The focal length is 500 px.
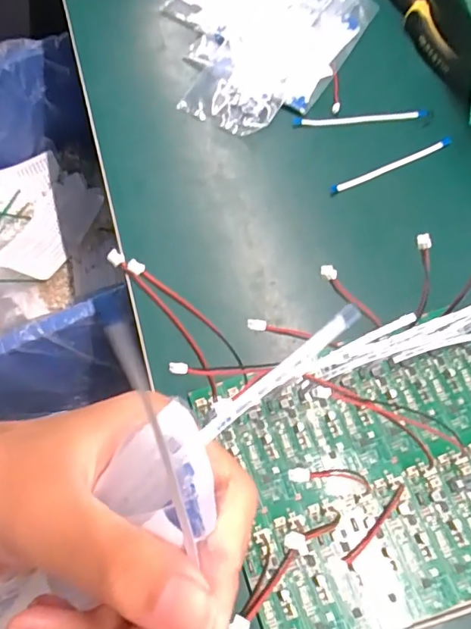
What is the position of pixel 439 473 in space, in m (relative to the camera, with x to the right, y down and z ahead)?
(0.127, 0.099, 0.310)

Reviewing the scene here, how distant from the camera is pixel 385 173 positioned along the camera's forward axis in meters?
0.409

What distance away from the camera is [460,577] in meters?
0.289

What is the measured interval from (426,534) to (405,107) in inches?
13.54

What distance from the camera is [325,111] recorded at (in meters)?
0.431

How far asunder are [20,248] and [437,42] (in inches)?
22.05

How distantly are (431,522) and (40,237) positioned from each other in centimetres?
61.9

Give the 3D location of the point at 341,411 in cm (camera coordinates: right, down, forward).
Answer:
(7.0, 6.4, 32.6)

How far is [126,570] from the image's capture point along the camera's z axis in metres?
0.117

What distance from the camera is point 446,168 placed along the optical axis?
41.2cm

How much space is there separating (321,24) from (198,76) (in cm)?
12.8

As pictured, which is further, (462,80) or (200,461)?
(462,80)

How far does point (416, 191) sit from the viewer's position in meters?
0.401

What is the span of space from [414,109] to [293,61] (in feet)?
0.376

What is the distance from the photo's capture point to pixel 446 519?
11.86 inches

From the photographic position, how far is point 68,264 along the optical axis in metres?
0.697

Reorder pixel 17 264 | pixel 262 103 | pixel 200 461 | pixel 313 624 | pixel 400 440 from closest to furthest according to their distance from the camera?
pixel 200 461, pixel 313 624, pixel 400 440, pixel 262 103, pixel 17 264

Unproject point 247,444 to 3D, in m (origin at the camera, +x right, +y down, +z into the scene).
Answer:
(0.008, 0.083, 0.318)

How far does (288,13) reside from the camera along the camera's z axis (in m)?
0.458

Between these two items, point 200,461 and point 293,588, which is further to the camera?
point 293,588

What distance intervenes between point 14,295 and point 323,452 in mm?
503

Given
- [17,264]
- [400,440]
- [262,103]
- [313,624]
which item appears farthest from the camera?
[17,264]

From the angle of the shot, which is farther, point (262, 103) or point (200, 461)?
point (262, 103)
